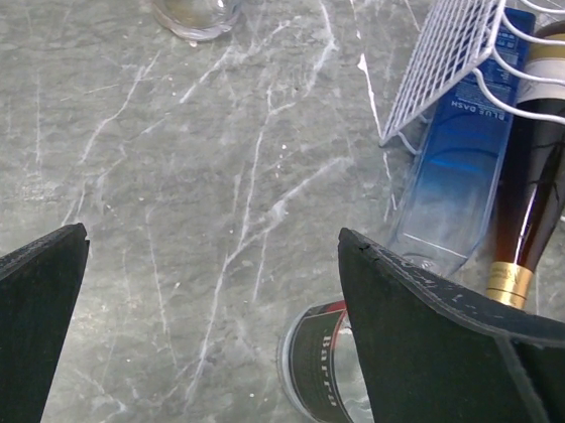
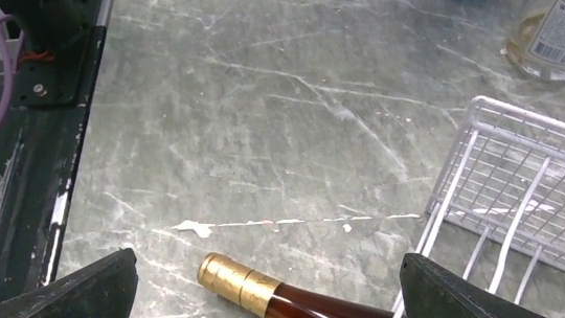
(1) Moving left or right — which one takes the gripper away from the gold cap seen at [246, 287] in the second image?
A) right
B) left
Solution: A) right
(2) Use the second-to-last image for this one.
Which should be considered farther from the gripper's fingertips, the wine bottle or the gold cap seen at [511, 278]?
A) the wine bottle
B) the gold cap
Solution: A) the wine bottle
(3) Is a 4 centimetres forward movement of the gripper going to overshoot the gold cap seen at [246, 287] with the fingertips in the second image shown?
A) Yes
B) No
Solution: B) No
